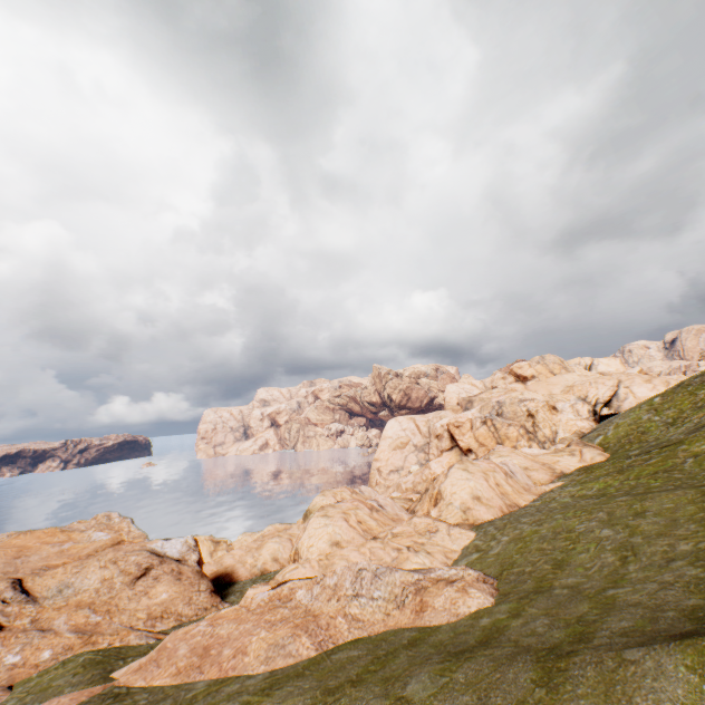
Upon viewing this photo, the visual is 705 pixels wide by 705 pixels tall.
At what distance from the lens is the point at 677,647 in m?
7.23

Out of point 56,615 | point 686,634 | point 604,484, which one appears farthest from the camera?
point 604,484

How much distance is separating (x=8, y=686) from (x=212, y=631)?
11546 mm

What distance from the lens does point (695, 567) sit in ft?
44.2

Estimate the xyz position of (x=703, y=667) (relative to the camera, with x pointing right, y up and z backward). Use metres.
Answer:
(6.58, -5.93, -6.57)

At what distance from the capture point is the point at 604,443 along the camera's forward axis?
193 feet

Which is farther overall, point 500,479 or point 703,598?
point 500,479

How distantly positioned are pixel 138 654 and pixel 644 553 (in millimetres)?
26729

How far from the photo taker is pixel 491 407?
78696mm

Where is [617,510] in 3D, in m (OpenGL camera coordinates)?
(17.05, -10.26, -22.70)

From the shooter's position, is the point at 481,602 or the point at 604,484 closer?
the point at 481,602

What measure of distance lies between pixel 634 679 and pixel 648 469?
35.2 metres

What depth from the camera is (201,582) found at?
97.4 ft

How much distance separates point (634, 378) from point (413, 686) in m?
85.7

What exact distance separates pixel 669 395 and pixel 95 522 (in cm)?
9992

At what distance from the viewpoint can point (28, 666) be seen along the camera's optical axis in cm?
1973

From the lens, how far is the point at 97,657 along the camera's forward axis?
1960 centimetres

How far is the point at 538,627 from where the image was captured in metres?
12.1

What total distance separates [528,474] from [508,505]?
15732 millimetres

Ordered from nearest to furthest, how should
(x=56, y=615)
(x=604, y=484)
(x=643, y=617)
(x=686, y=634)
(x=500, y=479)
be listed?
(x=686, y=634)
(x=643, y=617)
(x=56, y=615)
(x=604, y=484)
(x=500, y=479)

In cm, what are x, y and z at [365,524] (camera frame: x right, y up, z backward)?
(126, -1659, -3381)

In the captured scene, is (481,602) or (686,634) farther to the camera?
(481,602)

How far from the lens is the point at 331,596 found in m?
18.2
